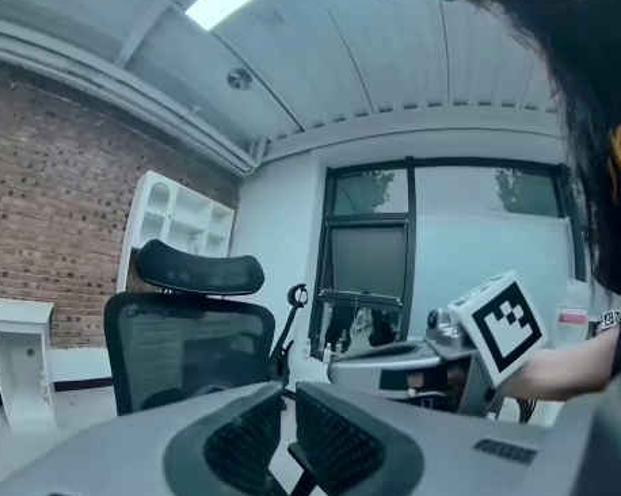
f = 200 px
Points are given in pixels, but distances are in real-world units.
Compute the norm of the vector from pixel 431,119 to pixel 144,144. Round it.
Best guess: 9 feet.
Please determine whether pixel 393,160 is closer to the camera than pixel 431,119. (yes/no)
no
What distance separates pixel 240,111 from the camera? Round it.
The camera is 6 feet from pixel 240,111.
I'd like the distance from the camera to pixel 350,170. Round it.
Somewhere near 8 feet.
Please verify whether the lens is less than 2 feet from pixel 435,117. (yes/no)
no
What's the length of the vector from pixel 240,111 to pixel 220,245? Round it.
About 5 feet, straight-line.
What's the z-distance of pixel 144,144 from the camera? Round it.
Maybe 5 feet.
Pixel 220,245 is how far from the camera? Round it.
7 feet from the camera.
